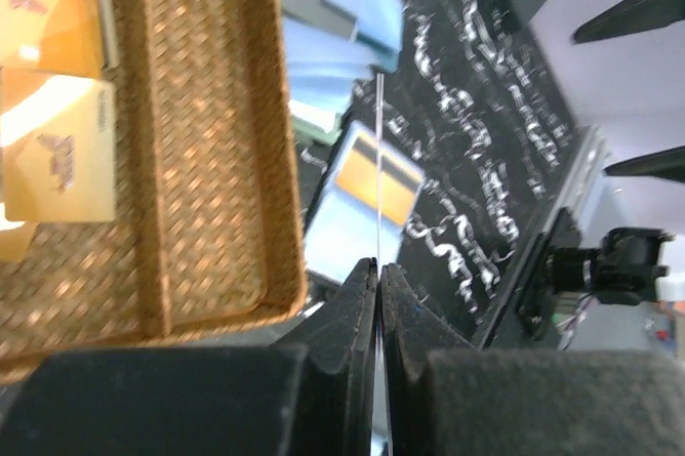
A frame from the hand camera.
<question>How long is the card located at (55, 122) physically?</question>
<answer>Probably 8.6 cm.</answer>
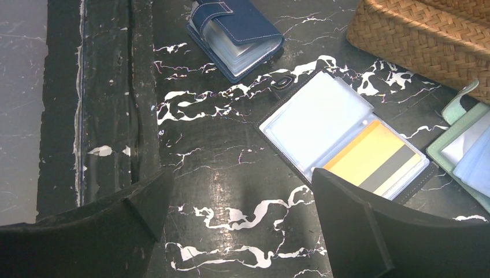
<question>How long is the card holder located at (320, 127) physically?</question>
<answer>Probably 14.6 cm.</answer>
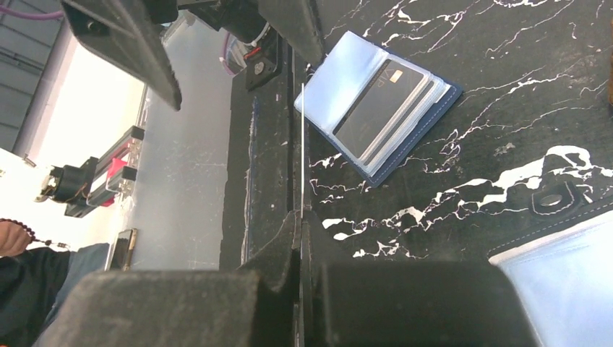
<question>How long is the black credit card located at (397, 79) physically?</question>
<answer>Probably 8.4 cm.</answer>
